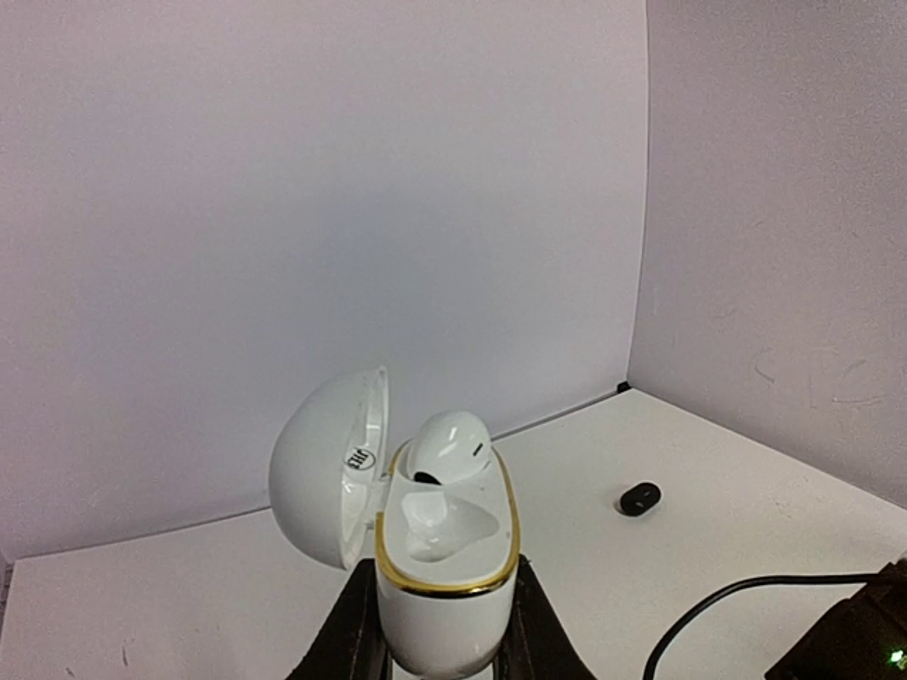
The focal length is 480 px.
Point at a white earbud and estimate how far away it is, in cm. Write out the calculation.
Position in the image: (451, 446)
Edge pixels: (410, 447), (491, 447)
Apparent size = 491 - 410 = 81 px
Real size ≈ 1.6 cm
Depth = focal length * real size / apparent size = 480 * 1.6 / 81 = 9.5 cm
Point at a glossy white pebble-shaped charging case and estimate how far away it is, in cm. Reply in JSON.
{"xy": [445, 537], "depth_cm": 7.4}
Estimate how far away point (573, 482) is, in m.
0.642
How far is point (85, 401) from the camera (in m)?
0.439
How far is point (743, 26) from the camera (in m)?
0.613
